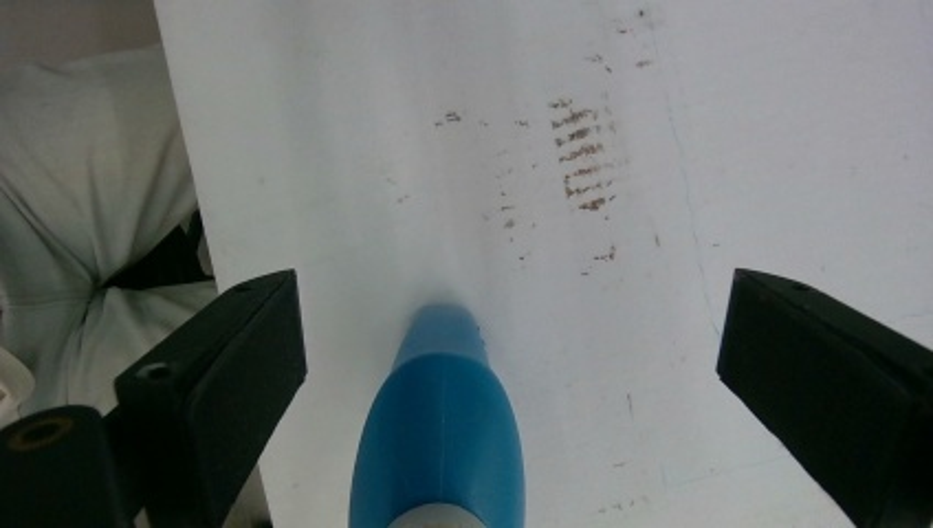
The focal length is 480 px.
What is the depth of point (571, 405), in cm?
30.7
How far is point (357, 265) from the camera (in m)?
0.298
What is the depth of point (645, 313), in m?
0.307
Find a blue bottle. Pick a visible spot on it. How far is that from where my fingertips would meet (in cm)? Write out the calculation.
Where the fingertips would meet: pixel (503, 291), depth ~ 11.2 cm
Blue bottle: pixel (438, 474), depth ~ 12.7 cm
Forward = object depth - fingertip depth = 12.7 - 11.2 = 1.5 cm
Right of the fingertips ~ -1.6 cm
Down from the fingertips ~ 5.0 cm
Total distance = sqrt(forward**2 + right**2 + down**2) = sqrt(1.5**2 + (-1.6)**2 + 5.0**2) = 5.5 cm
